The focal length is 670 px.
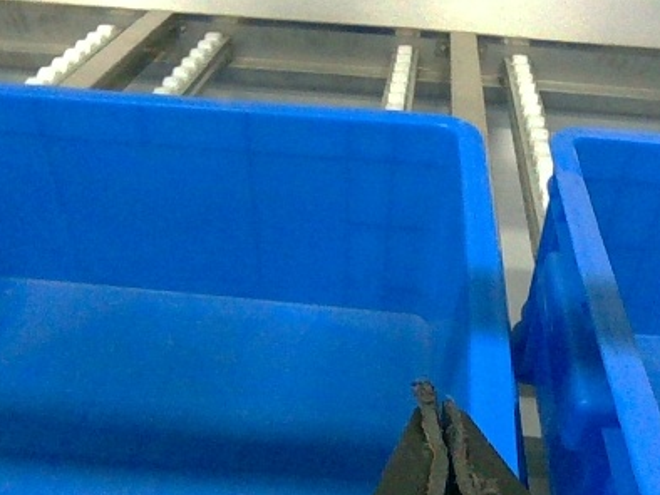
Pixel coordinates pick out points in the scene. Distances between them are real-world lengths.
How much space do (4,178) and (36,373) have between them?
0.444ft

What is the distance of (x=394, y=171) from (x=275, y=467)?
196 mm

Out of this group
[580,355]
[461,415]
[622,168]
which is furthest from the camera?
[622,168]

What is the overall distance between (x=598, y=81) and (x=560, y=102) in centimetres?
7.2

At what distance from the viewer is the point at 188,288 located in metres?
0.512

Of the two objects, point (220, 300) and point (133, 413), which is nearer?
point (133, 413)

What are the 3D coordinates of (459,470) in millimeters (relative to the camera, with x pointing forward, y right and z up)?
(81, 16, -28)

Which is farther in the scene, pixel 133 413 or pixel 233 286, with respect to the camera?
pixel 233 286

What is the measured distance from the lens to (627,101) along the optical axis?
0.942 m

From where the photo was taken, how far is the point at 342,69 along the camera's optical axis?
1023 mm

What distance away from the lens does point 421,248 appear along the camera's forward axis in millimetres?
456

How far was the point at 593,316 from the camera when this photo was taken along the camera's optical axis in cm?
27.0

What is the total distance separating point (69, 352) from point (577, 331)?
1.130 ft

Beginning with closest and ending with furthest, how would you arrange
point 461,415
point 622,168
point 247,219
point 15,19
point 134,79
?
1. point 461,415
2. point 622,168
3. point 247,219
4. point 134,79
5. point 15,19

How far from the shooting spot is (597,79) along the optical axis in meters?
0.975

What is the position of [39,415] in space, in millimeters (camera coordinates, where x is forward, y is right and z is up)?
(432, -183, -107)

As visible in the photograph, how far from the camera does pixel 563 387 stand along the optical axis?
28.7cm

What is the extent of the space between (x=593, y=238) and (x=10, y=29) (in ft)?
3.365

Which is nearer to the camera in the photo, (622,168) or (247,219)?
(622,168)

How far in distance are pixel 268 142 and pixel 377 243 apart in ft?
0.327

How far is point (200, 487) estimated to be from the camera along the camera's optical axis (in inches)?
15.33

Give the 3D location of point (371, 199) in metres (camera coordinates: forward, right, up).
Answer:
(0.441, 0.027, 0.031)

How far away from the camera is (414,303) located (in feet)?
1.591
